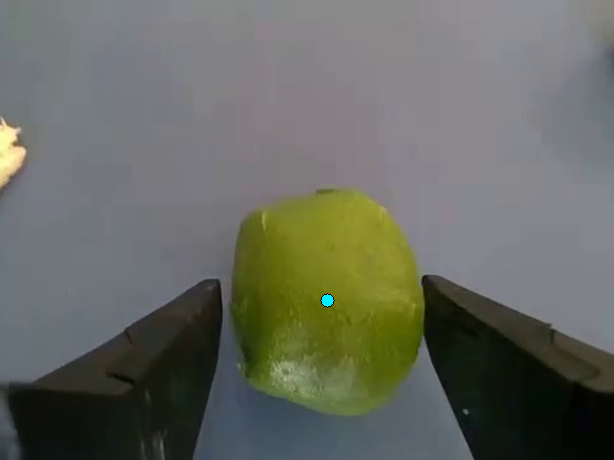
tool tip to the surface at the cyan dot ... 2.3 cm
